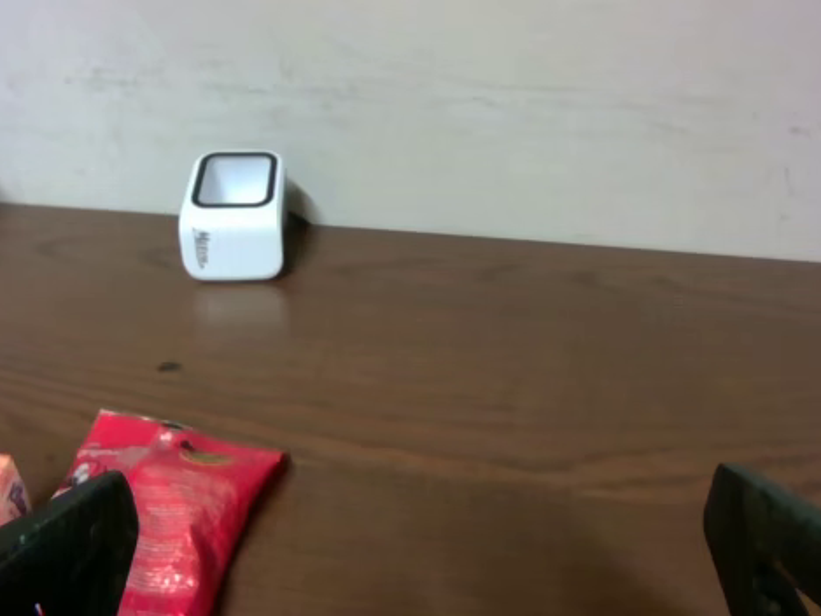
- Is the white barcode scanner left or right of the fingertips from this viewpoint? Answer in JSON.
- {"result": "left"}
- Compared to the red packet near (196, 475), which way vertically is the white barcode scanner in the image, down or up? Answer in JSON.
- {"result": "up"}
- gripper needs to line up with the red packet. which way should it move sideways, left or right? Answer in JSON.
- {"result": "left"}
